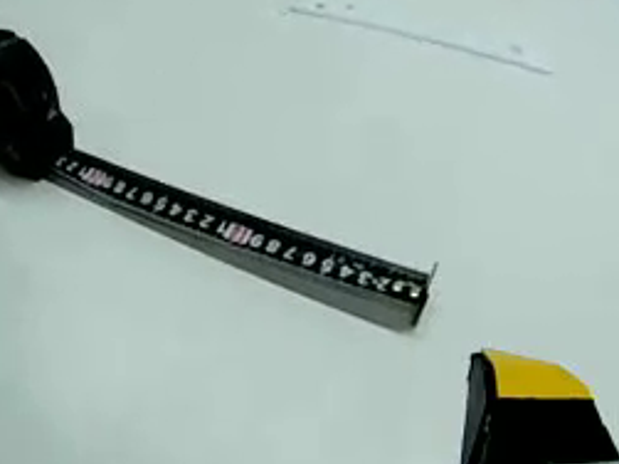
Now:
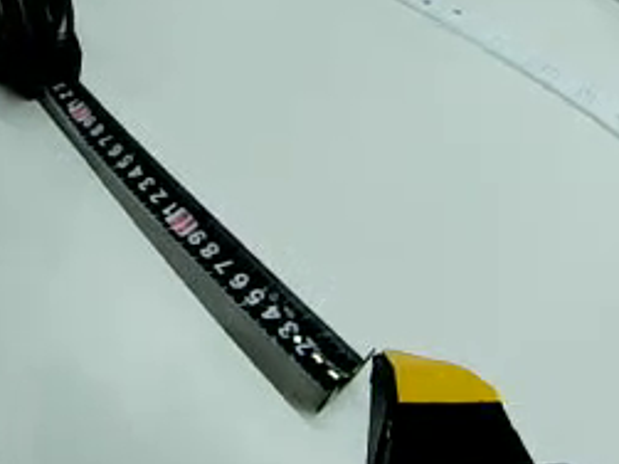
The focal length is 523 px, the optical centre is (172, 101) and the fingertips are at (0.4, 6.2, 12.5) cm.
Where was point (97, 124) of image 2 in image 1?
[117, 182]
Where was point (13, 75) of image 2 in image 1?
[23, 160]
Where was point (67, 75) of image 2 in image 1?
[65, 148]
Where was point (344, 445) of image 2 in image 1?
[443, 342]
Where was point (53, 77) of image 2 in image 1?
[54, 154]
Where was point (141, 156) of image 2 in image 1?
[174, 194]
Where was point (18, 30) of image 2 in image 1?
[16, 117]
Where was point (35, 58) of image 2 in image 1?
[37, 139]
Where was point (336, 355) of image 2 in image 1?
[410, 279]
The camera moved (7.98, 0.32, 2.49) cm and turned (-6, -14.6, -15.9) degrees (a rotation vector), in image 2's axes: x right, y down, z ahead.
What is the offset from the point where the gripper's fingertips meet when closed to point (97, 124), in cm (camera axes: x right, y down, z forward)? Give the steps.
Match in image 1: (117, 182)
Lens distortion: small
Corrected for the turn = (117, 182) rotated by (6, 14.6, 15.9) degrees = (237, 128)
Shift in x = 237 - 97 = 140 px
Pixels from centre = 237 - 172 = 65 px
Depth = (focal length * move right - pixels from centre * move ahead) / shift = (523 * 7.98 - 65 * 2.49) / 140 = (4173.54 - 161.85) / 140 = 4011.69 / 140 = 28.7 cm
Right of the camera = (x - centre x) * depth / focal length = (97 - 172) * 28.7 / 523 = -4.1 cm
Down from the camera = (y - centre y) * depth / focal length = (124 - 101) * 28.7 / 523 = 1.3 cm
Offset = (right, down, depth) - fingertips = (-4.1, 1.3, 28.7) - (0.4, 6.2, 12.5) = (-4.5, -4.9, 16.2) cm
Between the fingers? no
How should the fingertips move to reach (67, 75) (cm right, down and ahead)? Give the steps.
Match in image 1: (65, 148)
Lens distortion: small
Corrected for the turn = (65, 148) rotated by (6, 14.6, 15.9) degrees = (197, 81)
Shift in x = 197 - 67 = 130 px
Pixels from centre = 197 - 172 = 25 px
Depth = (focal length * move right - pixels from centre * move ahead) / shift = (523 * 7.98 - 25 * 2.49) / 130 = (4173.54 - 62.25) / 130 = 4111.29 / 130 = 31.6 cm
Right of the camera = (x - centre x) * depth / focal length = (67 - 172) * 31.6 / 523 = -6.3 cm
Down from the camera = (y - centre y) * depth / focal length = (75 - 101) * 31.6 / 523 = -1.6 cm
Offset = (right, down, depth) - fingertips = (-6.3, -1.6, 31.6) - (0.4, 6.2, 12.5) = (-6.7, -7.8, 19.1) cm
Between the fingers? no
